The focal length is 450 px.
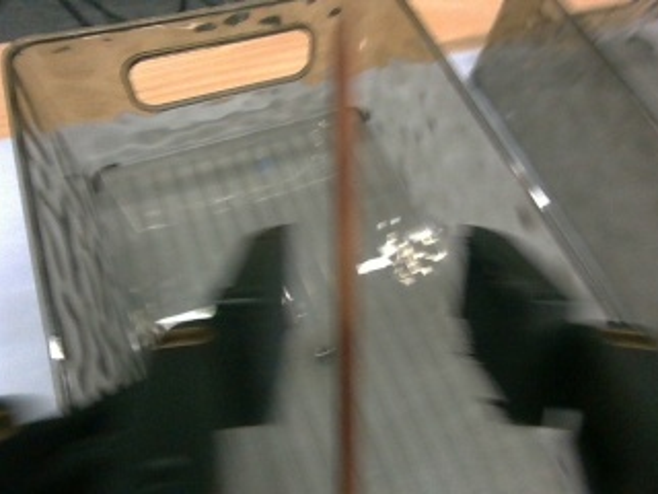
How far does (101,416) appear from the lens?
0.062 metres

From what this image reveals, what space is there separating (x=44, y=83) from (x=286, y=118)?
0.372ft

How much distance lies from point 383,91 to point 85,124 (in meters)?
0.142

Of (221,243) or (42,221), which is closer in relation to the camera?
(42,221)

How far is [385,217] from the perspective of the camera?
8.96 inches

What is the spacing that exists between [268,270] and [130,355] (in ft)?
0.429

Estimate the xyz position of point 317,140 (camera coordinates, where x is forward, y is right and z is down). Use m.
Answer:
(0.244, -0.006, -0.058)

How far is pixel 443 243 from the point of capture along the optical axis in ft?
0.721

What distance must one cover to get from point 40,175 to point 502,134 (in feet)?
0.756

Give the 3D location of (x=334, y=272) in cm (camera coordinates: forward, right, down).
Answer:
(21.2, 0.3, 1.2)

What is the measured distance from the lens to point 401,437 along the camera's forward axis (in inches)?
7.24

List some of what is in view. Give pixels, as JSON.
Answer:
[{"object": "brown chopstick", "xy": [344, 287]}]

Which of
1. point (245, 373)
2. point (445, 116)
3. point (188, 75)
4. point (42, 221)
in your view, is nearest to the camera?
point (245, 373)

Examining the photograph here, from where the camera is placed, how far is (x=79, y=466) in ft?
0.184

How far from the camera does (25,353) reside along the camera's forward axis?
18.6 cm

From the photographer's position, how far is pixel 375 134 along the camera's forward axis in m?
0.249

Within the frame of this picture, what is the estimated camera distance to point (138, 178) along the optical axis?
22.5 cm

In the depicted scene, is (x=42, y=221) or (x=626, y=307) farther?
(x=626, y=307)
